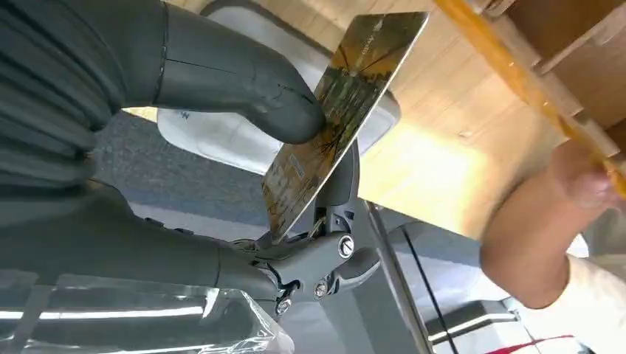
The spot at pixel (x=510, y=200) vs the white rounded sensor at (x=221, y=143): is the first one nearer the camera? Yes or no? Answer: No
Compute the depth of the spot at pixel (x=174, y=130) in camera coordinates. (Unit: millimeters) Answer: About 167 millimeters
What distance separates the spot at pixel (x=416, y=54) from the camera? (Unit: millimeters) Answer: About 201 millimeters
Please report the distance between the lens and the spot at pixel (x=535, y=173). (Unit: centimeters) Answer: About 35.6 centimeters
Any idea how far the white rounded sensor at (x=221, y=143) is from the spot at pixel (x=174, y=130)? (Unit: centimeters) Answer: About 2.5 centimeters
